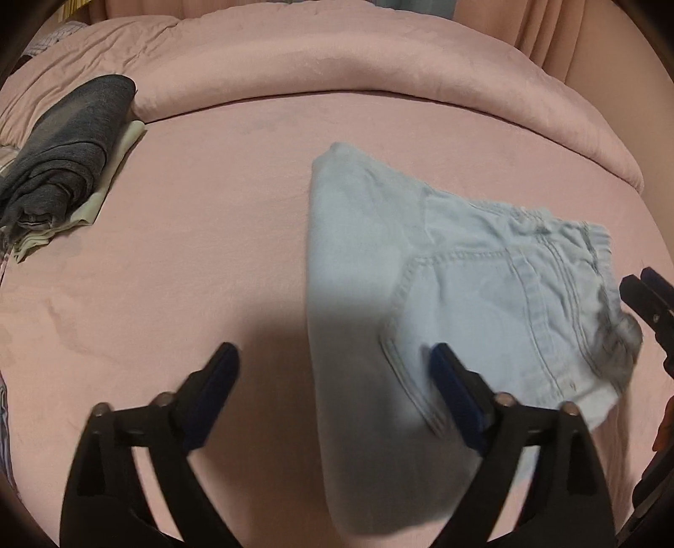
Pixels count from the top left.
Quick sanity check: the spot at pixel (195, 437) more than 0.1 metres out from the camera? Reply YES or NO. NO
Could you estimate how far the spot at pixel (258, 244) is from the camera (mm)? 160 millimetres
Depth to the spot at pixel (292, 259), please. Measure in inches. 6.1 inches
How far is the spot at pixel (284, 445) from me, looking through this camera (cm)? 10.5 centimetres
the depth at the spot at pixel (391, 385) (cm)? 11.6 centimetres
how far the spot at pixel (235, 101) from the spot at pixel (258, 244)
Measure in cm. 25.7 centimetres
